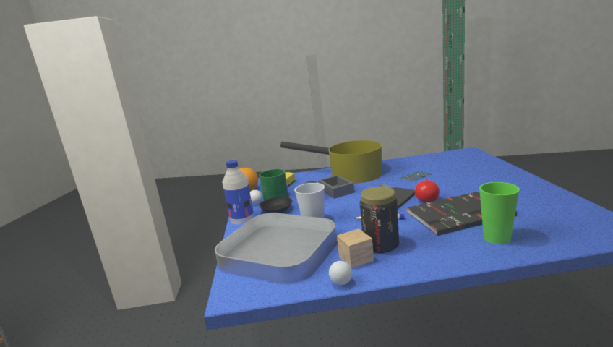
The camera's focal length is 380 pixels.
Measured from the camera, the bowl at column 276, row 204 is 1090 millimetres away.
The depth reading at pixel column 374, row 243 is 784 millimetres.
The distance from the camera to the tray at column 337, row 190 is 1095 millimetres.
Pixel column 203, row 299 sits 2054 millimetres from the camera.
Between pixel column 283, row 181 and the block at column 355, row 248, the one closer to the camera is the block at column 355, row 248.
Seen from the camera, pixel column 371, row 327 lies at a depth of 1703 millimetres.
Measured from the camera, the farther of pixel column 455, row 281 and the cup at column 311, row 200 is the cup at column 311, row 200.
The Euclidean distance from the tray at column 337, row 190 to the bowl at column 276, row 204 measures 178 millimetres.
